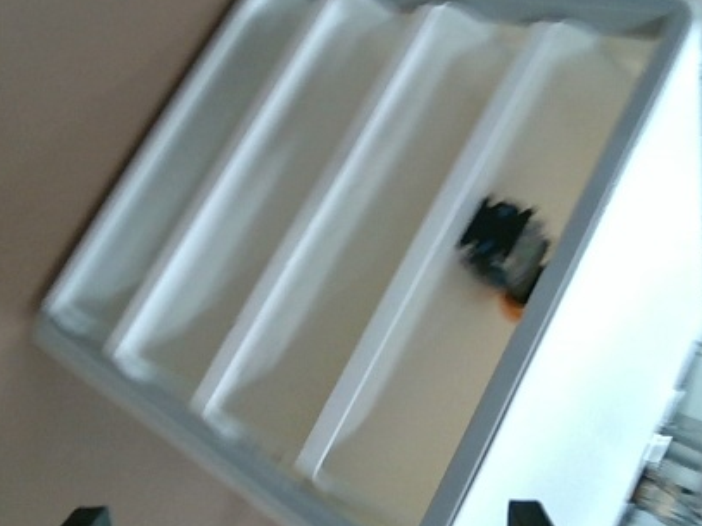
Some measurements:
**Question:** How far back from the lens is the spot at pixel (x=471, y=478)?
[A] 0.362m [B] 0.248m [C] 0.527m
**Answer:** B

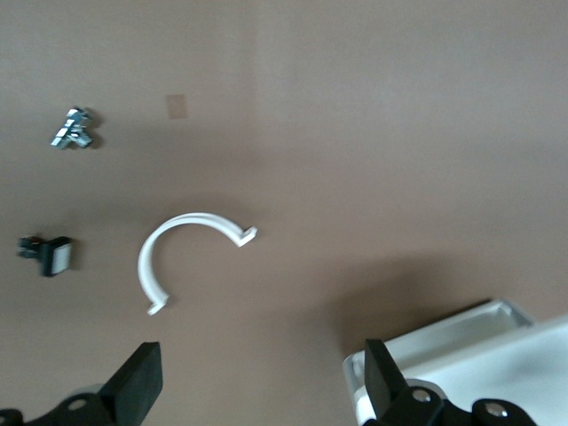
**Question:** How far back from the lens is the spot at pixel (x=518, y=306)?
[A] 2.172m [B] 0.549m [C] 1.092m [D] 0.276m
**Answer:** B

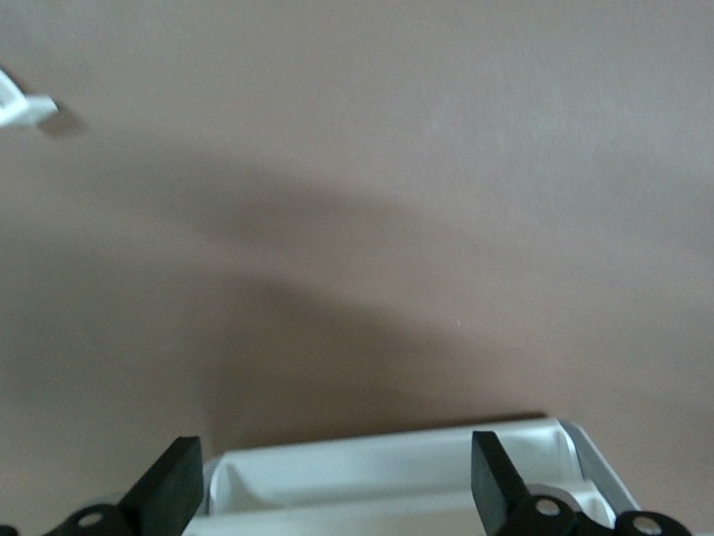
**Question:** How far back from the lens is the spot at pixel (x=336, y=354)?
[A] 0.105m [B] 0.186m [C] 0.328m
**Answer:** C

